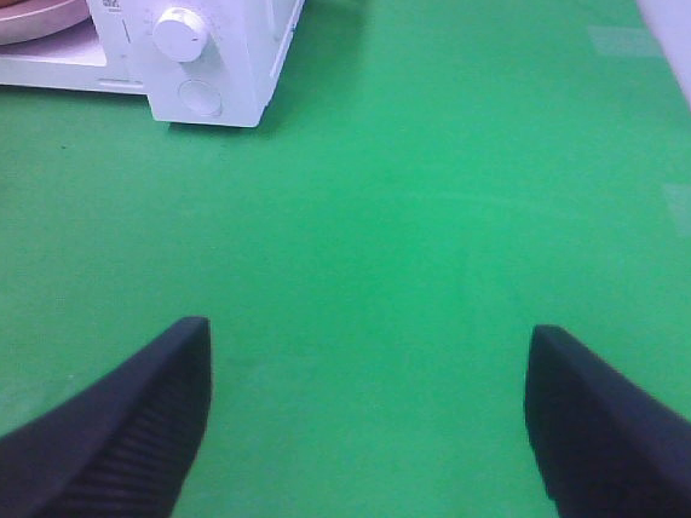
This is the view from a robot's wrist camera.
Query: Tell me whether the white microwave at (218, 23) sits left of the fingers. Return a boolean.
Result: True
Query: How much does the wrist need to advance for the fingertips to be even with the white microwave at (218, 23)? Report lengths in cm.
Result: Around 37.3cm to go.
